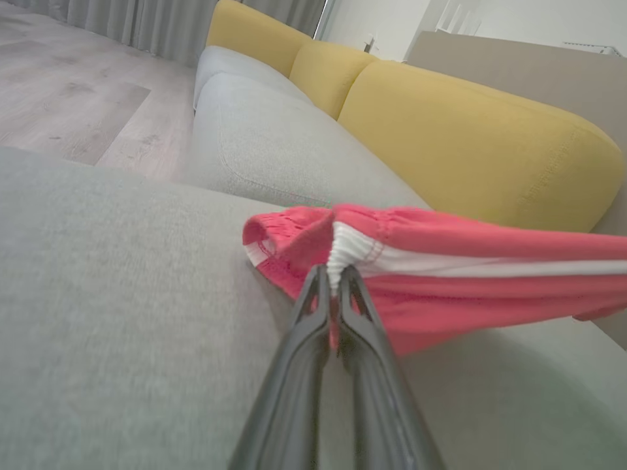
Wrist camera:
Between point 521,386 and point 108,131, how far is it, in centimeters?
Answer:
About 149.8 centimeters.
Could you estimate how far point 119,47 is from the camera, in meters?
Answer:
It's roughly 2.699 meters from the lens.
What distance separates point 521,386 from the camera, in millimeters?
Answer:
It's about 248 millimeters away.
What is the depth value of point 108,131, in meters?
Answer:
1.269 meters from the camera.
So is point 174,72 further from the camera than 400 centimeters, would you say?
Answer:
Nope
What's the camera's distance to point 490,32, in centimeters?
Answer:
Maybe 155.9 centimeters.
